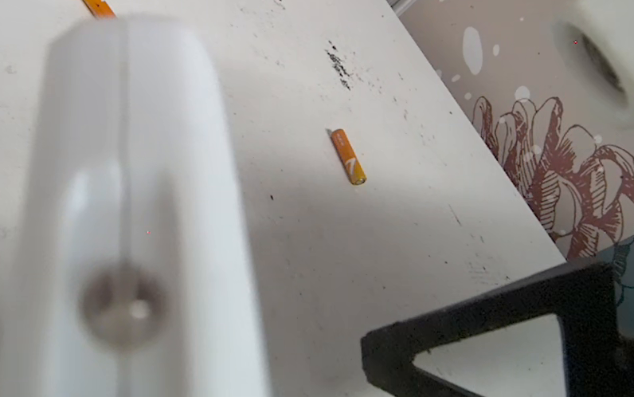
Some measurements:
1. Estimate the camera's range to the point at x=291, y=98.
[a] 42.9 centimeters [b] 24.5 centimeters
[a] 42.9 centimeters
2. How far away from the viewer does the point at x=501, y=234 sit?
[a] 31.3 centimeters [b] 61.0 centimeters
[b] 61.0 centimeters
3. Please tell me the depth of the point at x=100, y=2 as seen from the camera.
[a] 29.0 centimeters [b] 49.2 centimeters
[a] 29.0 centimeters
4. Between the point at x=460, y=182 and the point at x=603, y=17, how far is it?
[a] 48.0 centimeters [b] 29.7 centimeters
[a] 48.0 centimeters
